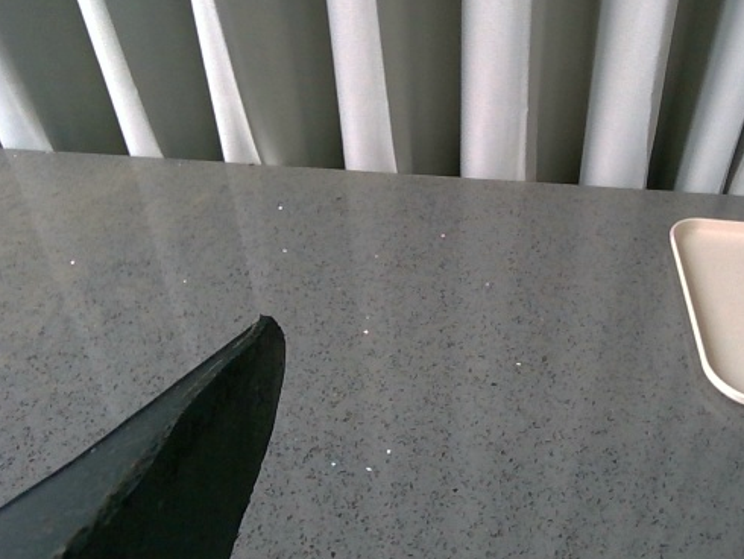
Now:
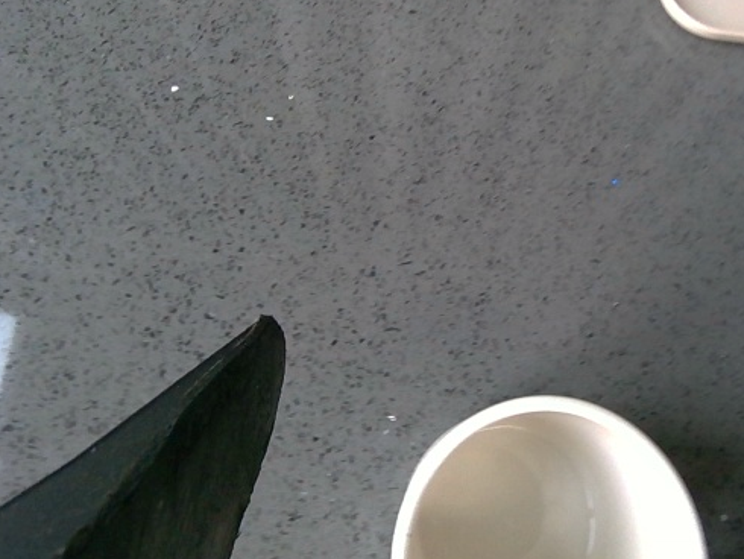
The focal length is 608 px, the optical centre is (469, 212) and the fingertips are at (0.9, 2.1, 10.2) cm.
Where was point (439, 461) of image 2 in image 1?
out of view
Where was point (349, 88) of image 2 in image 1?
[438, 446]
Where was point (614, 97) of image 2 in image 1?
[676, 461]
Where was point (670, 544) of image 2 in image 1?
out of view
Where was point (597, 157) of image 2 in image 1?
[666, 518]
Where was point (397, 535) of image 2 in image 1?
out of view
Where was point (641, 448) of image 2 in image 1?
out of view
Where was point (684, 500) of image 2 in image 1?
out of view
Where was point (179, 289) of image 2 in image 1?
out of view
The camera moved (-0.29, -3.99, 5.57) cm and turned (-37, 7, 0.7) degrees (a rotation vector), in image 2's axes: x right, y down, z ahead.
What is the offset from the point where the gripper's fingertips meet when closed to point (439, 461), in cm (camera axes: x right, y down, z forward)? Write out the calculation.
Same point in image 1: out of view, so can't triangulate
Estimated depth ≈ 17.6 cm
Right of the camera = (x − centre x) × depth / focal length = (439 − 469) × 17.6 / 608 = -0.9 cm
Down from the camera = (y − centre y) × depth / focal length = (461 − 212) × 17.6 / 608 = 7.2 cm
From the fingertips = (right, down, depth) − fingertips = (-0.9, 7.2, 17.6) − (0.9, 2.1, 10.2) = (-1.8, 5.1, 7.4) cm
Between the fingers? no
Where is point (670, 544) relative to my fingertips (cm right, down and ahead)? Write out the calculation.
Same point in image 1: out of view, so can't triangulate
Estimated depth ≈ 20.7 cm
Right of the camera = (x − centre x) × depth / focal length = (670 − 469) × 20.7 / 608 = 6.8 cm
Down from the camera = (y − centre y) × depth / focal length = (544 − 212) × 20.7 / 608 = 11.3 cm
From the fingertips = (right, down, depth) − fingertips = (6.8, 11.3, 20.7) − (0.9, 2.1, 10.2) = (5.9, 9.2, 10.5) cm
Between the fingers? no
